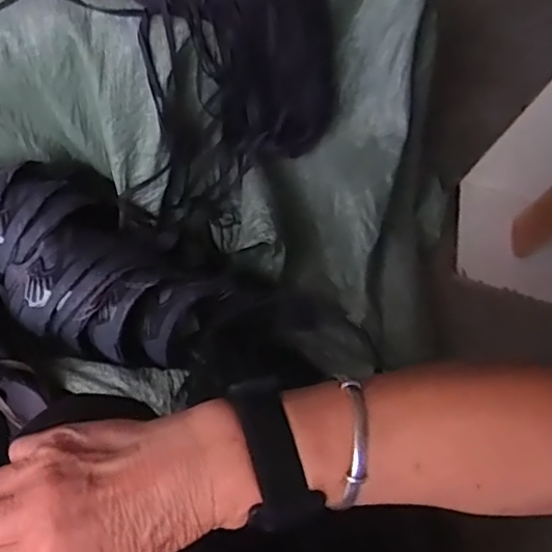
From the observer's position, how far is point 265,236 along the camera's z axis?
0.89m

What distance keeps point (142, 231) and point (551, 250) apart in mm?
856

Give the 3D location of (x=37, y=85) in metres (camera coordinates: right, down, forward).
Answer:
(-0.303, -0.244, 0.752)

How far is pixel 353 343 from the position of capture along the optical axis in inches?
38.31

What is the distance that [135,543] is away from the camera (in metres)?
0.28

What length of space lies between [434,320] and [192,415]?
30.28 inches

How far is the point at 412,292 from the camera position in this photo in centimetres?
101.4

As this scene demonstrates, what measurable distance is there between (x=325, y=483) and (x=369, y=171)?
775 millimetres

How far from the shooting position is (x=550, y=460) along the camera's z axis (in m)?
0.30

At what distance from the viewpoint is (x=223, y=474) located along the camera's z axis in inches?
11.32

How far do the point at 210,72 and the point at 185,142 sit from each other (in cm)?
10.6

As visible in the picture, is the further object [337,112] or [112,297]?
[337,112]

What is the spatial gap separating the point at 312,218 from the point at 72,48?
0.47 metres

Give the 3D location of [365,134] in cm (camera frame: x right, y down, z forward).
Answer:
(12.7, -21.9, 101.0)

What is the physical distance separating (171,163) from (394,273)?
380mm

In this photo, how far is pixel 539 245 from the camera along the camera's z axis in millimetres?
1390

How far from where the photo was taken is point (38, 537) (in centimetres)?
26.3

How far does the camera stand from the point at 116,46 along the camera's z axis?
74.0 cm

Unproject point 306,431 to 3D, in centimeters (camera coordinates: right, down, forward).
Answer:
(1.1, 6.9, 29.5)
